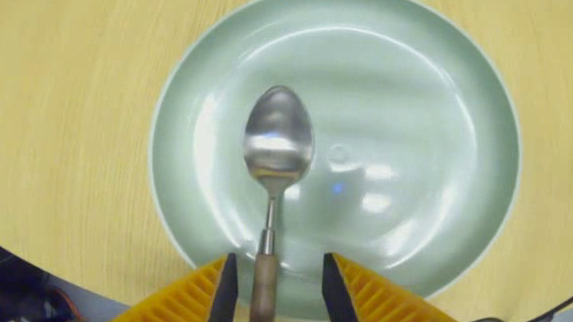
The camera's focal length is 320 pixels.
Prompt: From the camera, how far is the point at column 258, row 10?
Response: 16.1 cm.

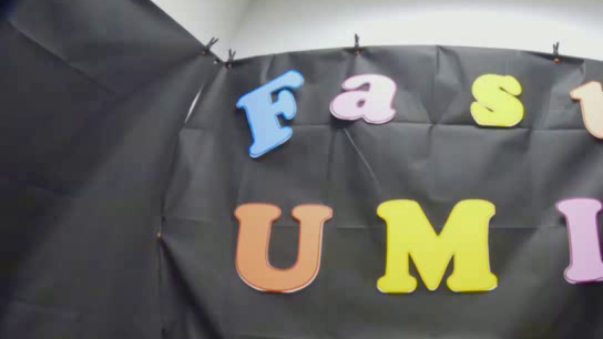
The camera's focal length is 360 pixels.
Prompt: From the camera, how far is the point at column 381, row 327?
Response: 91.8 cm.

